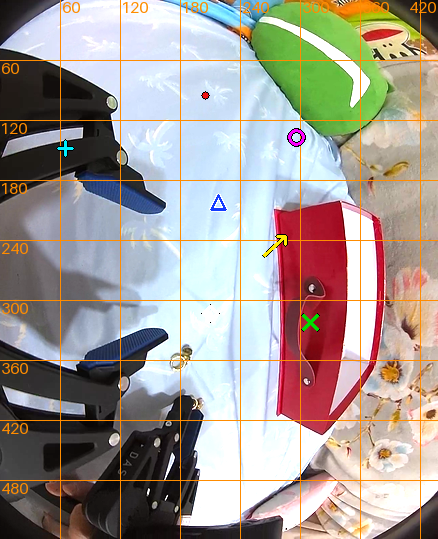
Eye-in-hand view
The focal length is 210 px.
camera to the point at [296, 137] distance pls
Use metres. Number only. 0.291
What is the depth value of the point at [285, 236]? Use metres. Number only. 0.250
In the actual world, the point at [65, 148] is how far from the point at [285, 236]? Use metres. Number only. 0.246
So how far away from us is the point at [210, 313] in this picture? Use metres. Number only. 0.182
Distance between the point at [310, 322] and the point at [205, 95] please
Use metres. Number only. 0.293
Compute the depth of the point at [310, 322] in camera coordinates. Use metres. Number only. 0.226
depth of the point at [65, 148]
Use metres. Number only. 0.042
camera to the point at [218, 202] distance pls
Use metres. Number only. 0.186
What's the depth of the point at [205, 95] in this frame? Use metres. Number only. 0.173
